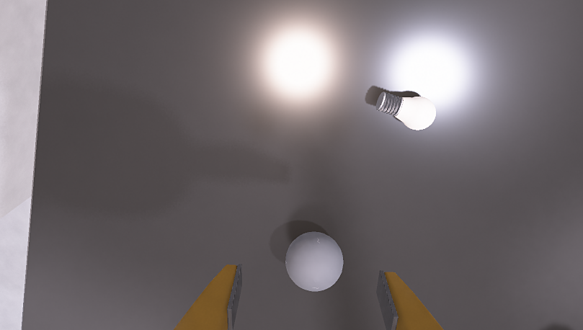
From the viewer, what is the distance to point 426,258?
0.279 meters

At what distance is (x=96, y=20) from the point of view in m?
0.213

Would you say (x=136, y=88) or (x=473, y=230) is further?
(x=473, y=230)

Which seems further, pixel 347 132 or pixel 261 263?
pixel 261 263

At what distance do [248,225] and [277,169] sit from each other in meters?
0.050

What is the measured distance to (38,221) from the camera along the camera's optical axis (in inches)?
10.57

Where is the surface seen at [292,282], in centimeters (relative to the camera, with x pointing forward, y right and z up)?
(28.9, 0.0, -9.1)

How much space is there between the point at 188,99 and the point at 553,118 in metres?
0.231

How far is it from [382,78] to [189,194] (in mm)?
150

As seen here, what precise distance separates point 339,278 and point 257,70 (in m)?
0.168

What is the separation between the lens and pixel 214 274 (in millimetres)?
286

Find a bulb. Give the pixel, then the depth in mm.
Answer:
[408, 109], 216 mm

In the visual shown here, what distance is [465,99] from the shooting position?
231 mm

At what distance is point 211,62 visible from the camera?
0.223m

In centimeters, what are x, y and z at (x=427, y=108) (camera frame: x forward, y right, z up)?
(21.4, 7.9, 3.3)

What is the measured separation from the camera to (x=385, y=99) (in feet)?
0.712

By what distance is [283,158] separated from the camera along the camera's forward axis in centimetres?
24.7

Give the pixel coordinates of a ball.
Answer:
(314, 261)
